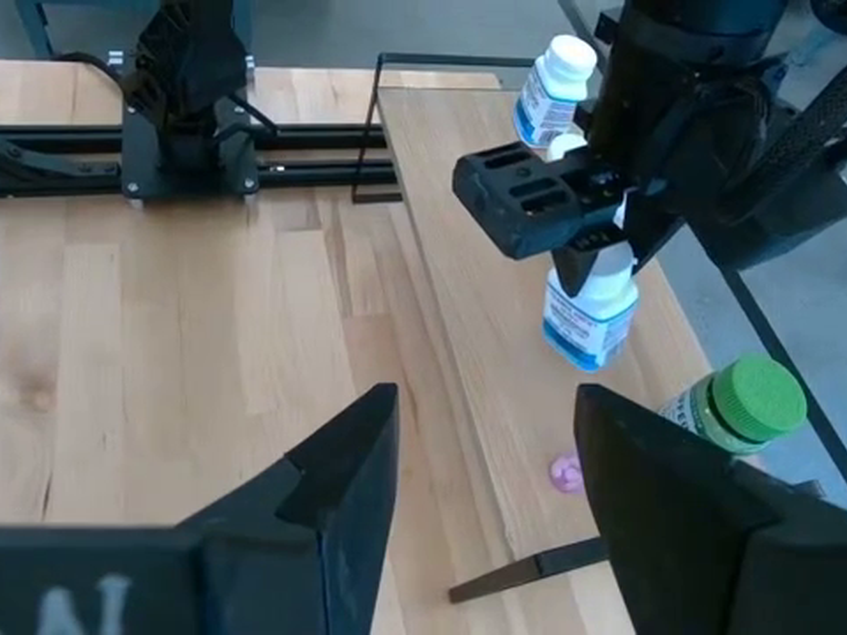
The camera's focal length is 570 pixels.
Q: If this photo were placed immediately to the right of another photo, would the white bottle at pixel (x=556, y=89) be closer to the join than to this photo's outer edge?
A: no
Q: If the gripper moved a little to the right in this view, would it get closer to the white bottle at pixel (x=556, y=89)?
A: yes
